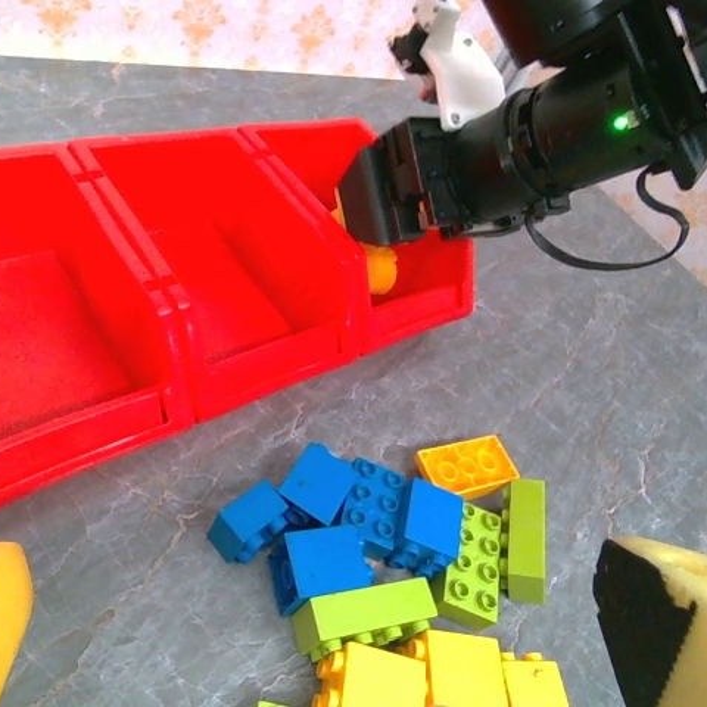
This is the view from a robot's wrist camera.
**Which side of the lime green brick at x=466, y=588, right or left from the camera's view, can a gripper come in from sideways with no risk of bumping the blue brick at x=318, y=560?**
right

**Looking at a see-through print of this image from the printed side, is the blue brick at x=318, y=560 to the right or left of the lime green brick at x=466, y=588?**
left

